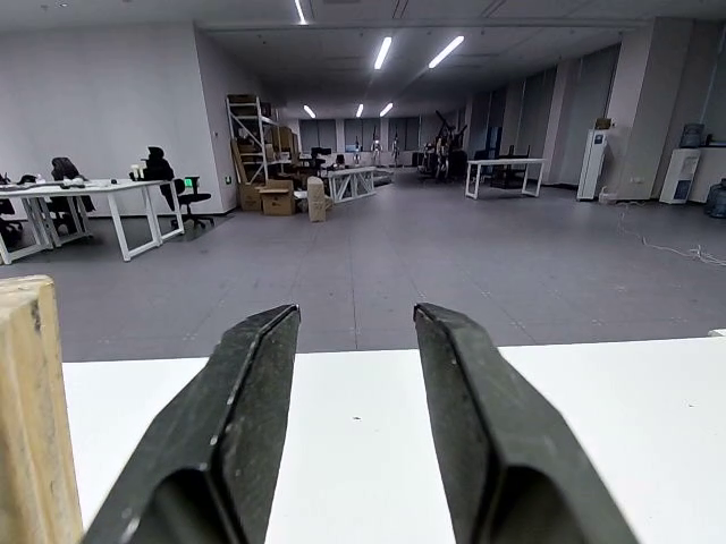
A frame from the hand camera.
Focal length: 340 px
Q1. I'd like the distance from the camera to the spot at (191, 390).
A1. 6.2cm.

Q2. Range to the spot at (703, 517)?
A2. 26.6cm.

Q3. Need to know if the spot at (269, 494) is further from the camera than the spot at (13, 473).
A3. No.

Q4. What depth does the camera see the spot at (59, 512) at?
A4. 12.9cm.

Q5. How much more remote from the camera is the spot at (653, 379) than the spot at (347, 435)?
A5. 6.9cm.

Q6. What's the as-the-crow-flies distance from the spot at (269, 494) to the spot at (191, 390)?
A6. 2.9cm.

